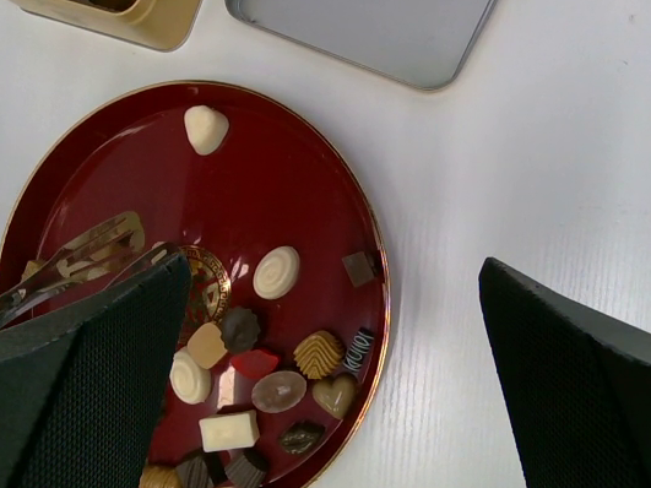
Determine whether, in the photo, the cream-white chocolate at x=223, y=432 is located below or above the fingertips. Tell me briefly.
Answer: In the photo, the cream-white chocolate at x=223, y=432 is below the fingertips.
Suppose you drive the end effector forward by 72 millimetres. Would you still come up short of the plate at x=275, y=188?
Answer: Yes.
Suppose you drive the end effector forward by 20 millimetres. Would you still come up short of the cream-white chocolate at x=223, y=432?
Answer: No.
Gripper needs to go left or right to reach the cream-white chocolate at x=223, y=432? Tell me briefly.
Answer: With respect to the fingers, the cream-white chocolate at x=223, y=432 is located on the left.
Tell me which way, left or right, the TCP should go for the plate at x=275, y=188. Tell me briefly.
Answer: To grasp the plate at x=275, y=188, the jaws have to slide left.
